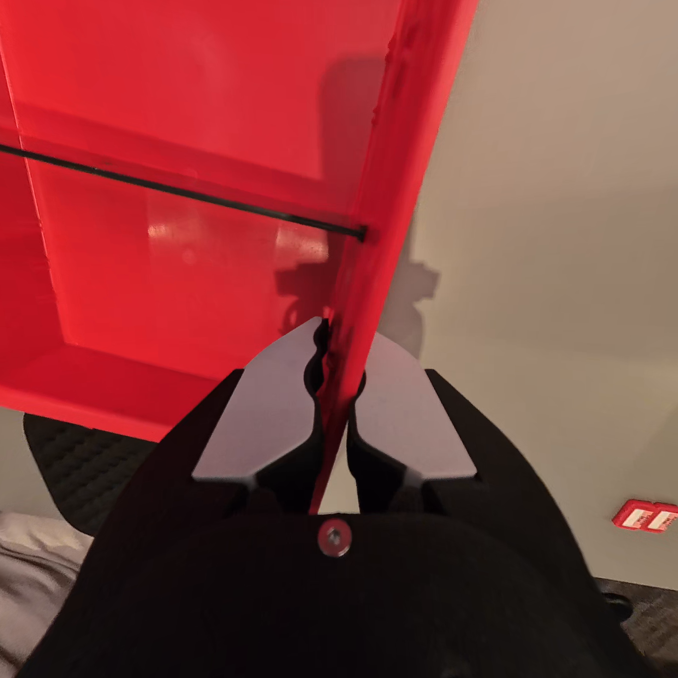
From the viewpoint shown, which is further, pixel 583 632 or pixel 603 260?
pixel 603 260

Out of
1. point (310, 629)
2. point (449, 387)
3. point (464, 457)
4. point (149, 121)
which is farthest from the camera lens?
point (149, 121)

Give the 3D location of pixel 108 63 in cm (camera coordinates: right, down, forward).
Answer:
(-10.9, -13.1, 13.5)

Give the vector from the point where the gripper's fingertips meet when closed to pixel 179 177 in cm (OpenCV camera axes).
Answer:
(-8.5, -8.1, 0.8)

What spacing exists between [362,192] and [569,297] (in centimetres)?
13.6

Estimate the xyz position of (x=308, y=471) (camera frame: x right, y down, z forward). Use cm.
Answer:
(-0.8, 3.4, 7.4)

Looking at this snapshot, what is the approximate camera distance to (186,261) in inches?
6.84

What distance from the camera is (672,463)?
0.22 meters

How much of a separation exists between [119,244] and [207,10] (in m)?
0.12

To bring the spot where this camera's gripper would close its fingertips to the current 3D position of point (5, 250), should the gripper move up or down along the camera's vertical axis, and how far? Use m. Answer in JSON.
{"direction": "up", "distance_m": 0.042}

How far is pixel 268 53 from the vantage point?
12.8 centimetres

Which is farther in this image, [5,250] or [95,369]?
[95,369]

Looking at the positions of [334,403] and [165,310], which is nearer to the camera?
[334,403]

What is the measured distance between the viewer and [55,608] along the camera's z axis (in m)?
0.35

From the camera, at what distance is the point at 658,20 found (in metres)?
0.12

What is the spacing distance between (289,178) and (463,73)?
3.66 inches

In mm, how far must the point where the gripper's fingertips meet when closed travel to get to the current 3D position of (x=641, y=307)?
179

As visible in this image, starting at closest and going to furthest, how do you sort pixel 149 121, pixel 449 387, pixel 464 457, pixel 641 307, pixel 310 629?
pixel 310 629
pixel 464 457
pixel 449 387
pixel 149 121
pixel 641 307

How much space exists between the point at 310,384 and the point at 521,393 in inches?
6.71

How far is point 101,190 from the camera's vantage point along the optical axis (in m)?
0.16

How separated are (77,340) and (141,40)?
18.3cm

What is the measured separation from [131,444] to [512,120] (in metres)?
0.32

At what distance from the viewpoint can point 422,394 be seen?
0.09 m

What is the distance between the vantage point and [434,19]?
65 millimetres

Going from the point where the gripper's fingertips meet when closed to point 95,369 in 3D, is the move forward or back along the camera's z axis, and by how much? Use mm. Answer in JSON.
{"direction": "forward", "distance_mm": 49}

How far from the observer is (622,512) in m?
0.25

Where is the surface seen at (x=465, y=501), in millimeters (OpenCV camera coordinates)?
(26, 34, 59)
